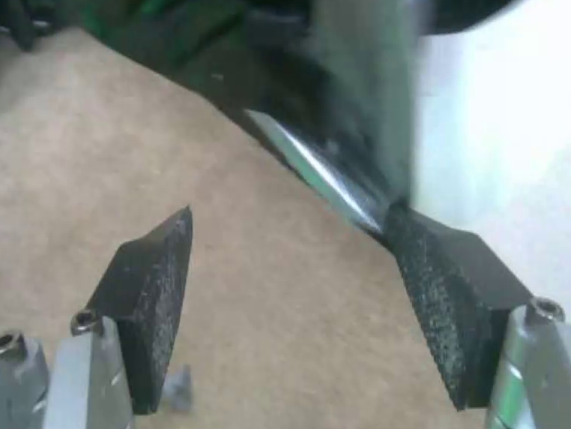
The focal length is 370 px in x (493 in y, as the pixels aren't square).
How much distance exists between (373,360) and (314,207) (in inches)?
8.97

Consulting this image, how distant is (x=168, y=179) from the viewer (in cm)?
64.4

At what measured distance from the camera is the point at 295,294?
23.11 inches

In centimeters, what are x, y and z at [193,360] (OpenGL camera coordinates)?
(-13.0, -15.4, -49.9)

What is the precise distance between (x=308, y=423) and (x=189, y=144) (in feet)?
1.423

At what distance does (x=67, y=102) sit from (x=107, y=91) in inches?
2.92

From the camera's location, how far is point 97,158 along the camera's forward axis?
0.619m

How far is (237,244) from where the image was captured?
610mm

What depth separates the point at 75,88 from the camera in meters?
0.687

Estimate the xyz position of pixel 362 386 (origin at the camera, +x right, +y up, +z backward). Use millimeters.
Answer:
(110, -187, -529)

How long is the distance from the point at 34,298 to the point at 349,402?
18.11 inches

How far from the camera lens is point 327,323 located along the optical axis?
57.3cm

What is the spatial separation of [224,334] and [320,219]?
242 millimetres

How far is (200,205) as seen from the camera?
0.630m

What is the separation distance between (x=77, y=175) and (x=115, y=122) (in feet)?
0.369

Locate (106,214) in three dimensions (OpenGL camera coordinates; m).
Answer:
(-0.293, 0.000, -0.572)

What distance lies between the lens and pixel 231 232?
0.620 m

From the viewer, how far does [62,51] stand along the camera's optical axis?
73.0 centimetres
